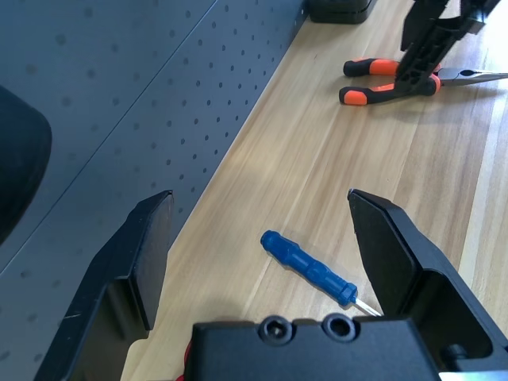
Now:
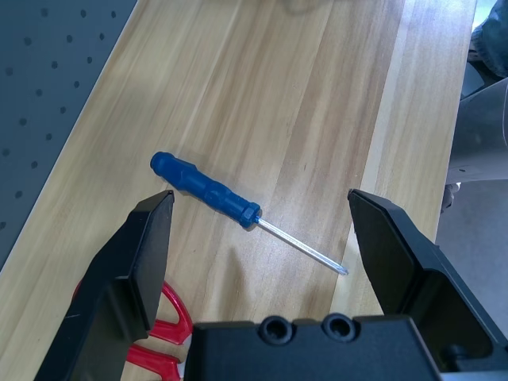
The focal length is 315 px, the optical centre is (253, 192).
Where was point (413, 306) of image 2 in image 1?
on the gripper
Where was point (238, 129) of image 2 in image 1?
[336, 215]
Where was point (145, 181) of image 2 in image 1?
[252, 253]
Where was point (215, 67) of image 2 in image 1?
[316, 160]
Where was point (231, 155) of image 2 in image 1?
[329, 238]
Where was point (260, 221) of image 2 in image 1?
[357, 301]
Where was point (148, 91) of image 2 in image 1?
[258, 177]
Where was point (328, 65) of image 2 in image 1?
[419, 163]
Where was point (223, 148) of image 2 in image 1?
[322, 231]
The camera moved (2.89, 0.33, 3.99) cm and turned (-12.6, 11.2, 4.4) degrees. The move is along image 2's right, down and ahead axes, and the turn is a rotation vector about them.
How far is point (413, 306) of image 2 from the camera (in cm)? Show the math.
In image 1: it moves with the camera, so can't triangulate
Depth by eye: about 8.7 cm
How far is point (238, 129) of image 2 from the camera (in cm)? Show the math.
In image 1: (336, 215)
Lens distortion: small
Without the rotation = (336, 215) rotated by (12.6, -11.2, -4.4) degrees = (272, 142)
Disparity in x = 272 - 238 = 34 px
Pixels from centre = 272 - 253 = 19 px
Depth = (focal length * move right - pixels from centre * move ahead) / disparity = (315 * 2.89 - 19 * 3.99) / 34 = (910.35 - 75.81) / 34 = 834.54 / 34 = 24.5 cm
